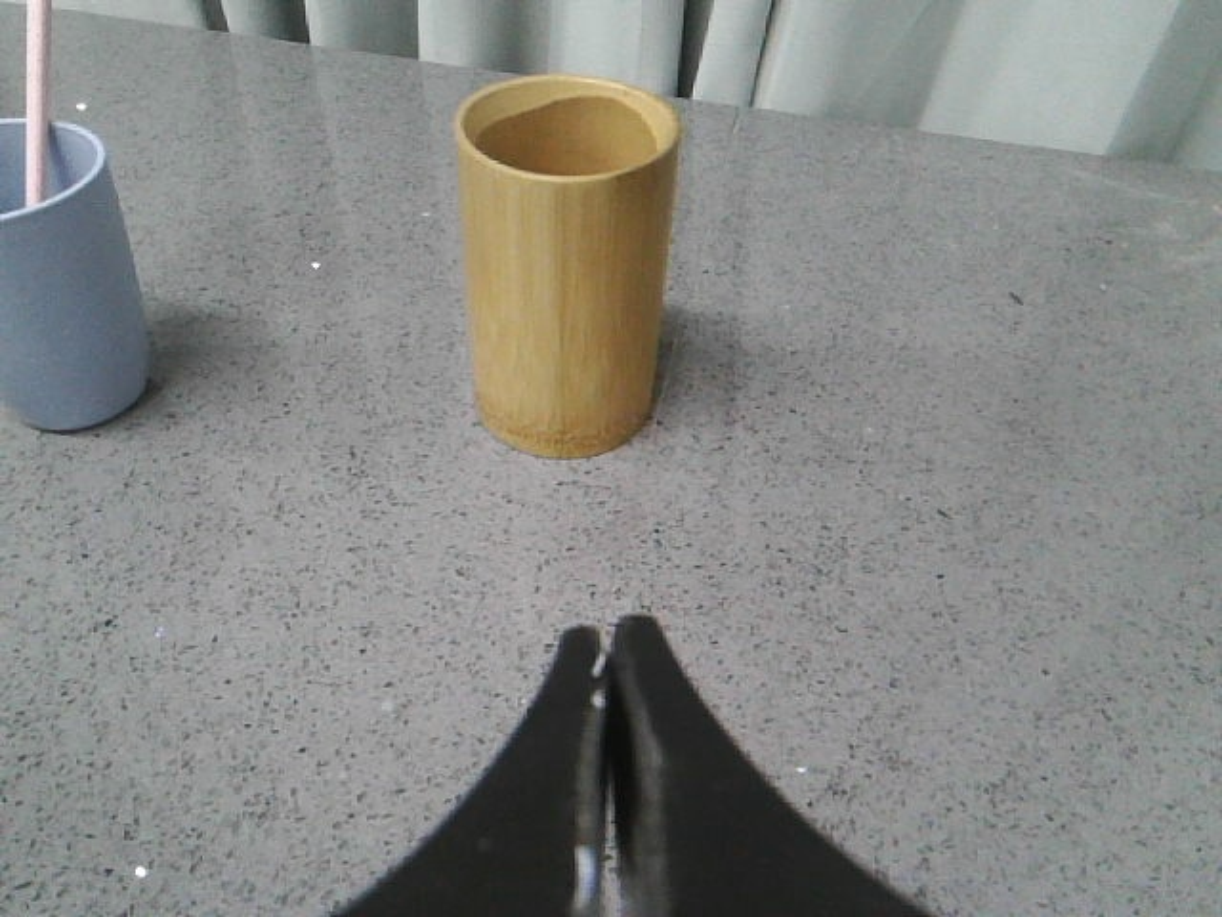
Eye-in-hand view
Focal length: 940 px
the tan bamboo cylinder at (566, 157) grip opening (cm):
7.3
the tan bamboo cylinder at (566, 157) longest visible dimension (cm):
14.7
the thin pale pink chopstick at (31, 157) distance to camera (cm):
35.4
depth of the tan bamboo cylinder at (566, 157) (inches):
14.7
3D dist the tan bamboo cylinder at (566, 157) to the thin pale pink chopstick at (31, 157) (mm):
200
